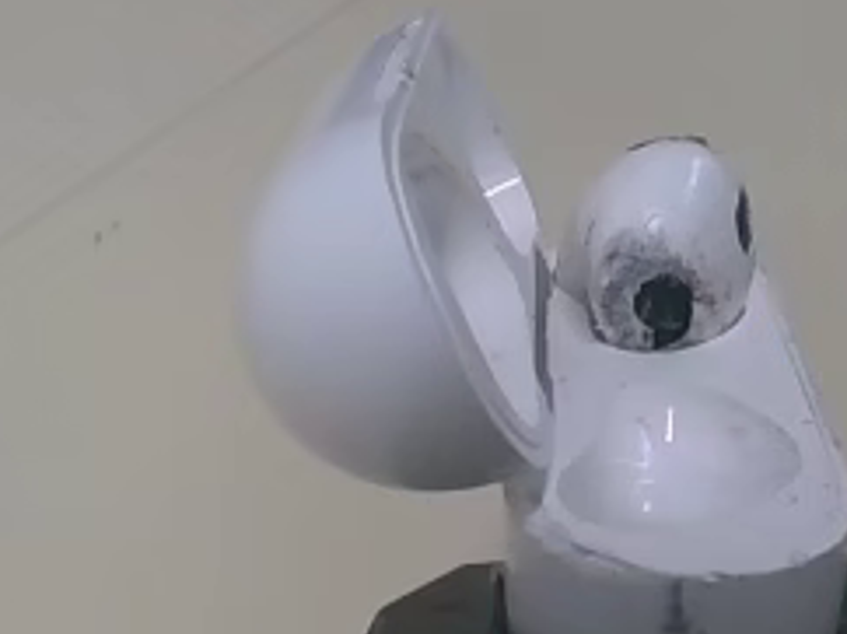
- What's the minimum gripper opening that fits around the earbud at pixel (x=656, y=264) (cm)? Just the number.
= 1
